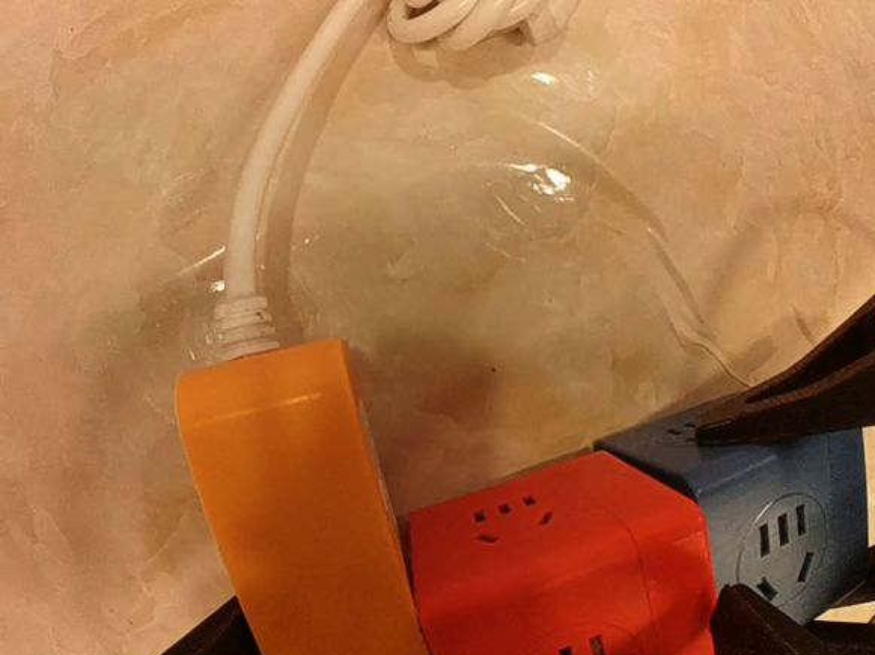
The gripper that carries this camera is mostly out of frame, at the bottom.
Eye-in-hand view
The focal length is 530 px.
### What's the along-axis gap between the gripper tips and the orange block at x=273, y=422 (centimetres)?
around 0.8 centimetres

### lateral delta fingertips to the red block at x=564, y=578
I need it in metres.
right by 0.014 metres

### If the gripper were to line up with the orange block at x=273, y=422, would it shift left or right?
left

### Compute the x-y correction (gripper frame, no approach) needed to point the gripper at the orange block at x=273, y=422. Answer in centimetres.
left by 3.6 centimetres, up by 4.2 centimetres

